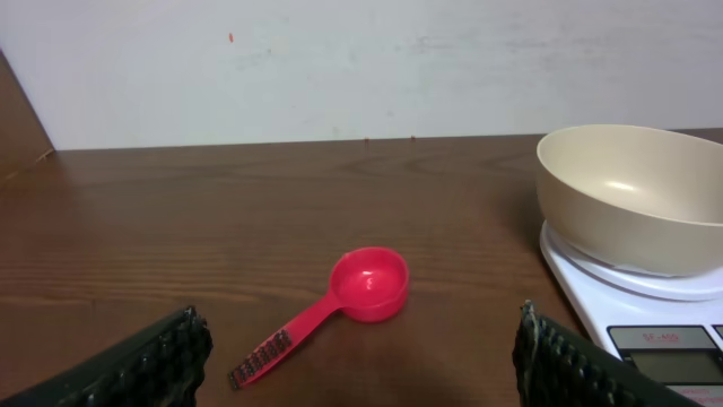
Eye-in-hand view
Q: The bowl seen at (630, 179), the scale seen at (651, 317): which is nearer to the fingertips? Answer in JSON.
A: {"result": "scale"}
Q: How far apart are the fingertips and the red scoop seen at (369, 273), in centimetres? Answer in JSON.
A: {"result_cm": 22.6}
